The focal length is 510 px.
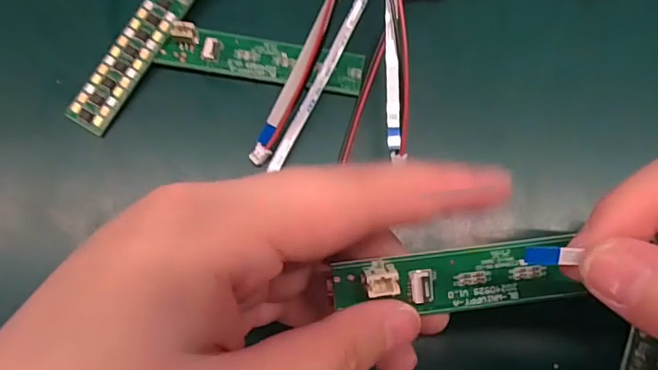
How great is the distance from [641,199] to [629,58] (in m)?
0.129

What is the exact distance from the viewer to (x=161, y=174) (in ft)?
0.643

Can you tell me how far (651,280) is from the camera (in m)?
0.104

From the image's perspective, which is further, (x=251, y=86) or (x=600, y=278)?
(x=251, y=86)

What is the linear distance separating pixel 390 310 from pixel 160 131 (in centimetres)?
12.1

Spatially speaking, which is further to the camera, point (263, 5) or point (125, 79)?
point (263, 5)

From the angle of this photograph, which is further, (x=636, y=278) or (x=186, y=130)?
(x=186, y=130)

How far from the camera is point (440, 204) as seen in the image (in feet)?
0.382

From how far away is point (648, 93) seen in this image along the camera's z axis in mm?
211

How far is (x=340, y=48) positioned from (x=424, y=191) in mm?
99

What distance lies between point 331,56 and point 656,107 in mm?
136

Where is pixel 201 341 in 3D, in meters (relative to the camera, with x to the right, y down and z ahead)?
(-0.024, 0.030, 0.096)

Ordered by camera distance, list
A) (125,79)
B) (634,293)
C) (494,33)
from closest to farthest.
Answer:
(634,293) < (125,79) < (494,33)

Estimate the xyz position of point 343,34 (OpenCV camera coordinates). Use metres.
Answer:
(0.005, -0.058, 0.196)

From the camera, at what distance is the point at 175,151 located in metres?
0.198

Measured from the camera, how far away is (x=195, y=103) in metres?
0.200

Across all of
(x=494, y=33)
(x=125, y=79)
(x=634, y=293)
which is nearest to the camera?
(x=634, y=293)

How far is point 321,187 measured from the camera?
10.5cm

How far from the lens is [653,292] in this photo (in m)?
0.104

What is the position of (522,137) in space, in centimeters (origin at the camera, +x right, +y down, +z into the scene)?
(7.9, -1.9, 20.6)

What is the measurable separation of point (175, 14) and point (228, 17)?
2.2 centimetres

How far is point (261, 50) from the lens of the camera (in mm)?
202
